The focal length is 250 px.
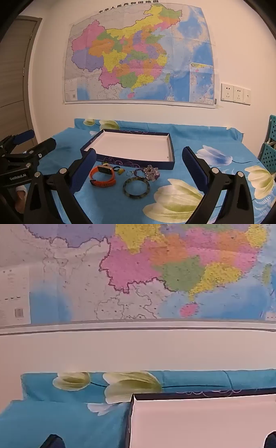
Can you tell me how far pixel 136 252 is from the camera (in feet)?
1.619

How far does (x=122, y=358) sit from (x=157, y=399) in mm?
136

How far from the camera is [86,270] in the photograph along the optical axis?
0.511 metres

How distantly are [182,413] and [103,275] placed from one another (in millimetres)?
318

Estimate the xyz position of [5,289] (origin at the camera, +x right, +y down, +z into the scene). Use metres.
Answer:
(-0.325, -0.121, 0.537)

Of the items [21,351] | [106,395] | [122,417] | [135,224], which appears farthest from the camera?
[21,351]

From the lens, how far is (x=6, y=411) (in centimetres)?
43.5

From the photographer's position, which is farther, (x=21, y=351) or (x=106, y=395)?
(x=21, y=351)

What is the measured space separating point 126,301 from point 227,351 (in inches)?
9.47

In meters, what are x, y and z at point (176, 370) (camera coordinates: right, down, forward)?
(0.082, 0.074, 0.526)

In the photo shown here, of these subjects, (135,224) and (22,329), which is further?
(22,329)

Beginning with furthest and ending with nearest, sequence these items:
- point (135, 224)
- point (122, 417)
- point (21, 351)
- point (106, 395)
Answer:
point (21, 351), point (106, 395), point (135, 224), point (122, 417)

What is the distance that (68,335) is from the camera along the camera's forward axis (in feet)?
1.768

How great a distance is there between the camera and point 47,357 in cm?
55.3

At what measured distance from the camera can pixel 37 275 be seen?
524 mm

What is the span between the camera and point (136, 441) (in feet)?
1.127

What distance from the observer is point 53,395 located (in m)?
0.530

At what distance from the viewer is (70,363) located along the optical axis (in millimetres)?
549

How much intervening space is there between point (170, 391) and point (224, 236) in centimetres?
34.6

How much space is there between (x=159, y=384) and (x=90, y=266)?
11.43 inches

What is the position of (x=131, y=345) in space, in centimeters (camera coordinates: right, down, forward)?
(-1.5, 2.0, 52.8)

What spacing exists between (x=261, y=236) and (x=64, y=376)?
1.742 feet

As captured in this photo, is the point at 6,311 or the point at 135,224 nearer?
the point at 135,224
